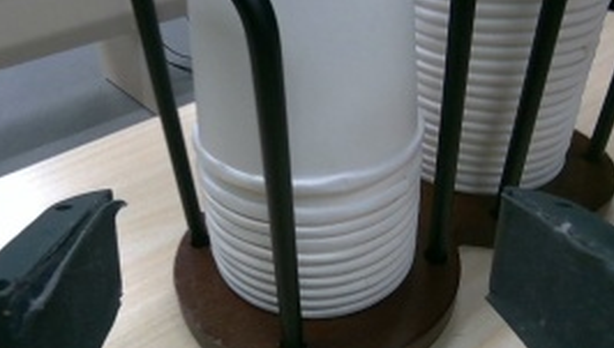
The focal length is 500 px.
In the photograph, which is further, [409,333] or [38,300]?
[409,333]

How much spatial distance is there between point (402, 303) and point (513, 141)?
0.070 m

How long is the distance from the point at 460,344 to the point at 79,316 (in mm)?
132

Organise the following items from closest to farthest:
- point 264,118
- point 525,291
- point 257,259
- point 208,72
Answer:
point 525,291
point 264,118
point 208,72
point 257,259

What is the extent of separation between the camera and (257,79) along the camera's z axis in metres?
0.103

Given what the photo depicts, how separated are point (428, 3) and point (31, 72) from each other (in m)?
2.301

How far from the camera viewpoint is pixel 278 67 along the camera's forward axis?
0.335 ft

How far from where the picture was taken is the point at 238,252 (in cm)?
15.8

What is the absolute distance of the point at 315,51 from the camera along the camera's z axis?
0.397 feet

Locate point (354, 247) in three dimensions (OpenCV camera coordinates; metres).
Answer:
(0.014, 0.022, 0.150)

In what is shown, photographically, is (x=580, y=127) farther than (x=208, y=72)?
Yes

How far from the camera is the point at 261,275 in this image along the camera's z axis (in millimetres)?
156

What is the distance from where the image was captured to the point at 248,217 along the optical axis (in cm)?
14.7

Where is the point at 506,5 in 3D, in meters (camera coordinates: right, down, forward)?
(0.065, -0.056, 0.171)

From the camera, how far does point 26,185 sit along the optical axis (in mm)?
259

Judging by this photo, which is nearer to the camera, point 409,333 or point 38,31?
point 409,333

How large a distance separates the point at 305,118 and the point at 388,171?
0.102 feet

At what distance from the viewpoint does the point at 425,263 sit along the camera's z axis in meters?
0.184

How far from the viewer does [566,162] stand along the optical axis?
0.233m

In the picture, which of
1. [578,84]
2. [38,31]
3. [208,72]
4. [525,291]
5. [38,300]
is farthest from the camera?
[38,31]

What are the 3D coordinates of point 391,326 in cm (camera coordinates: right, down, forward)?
(2.6, 4.9, 16.1)
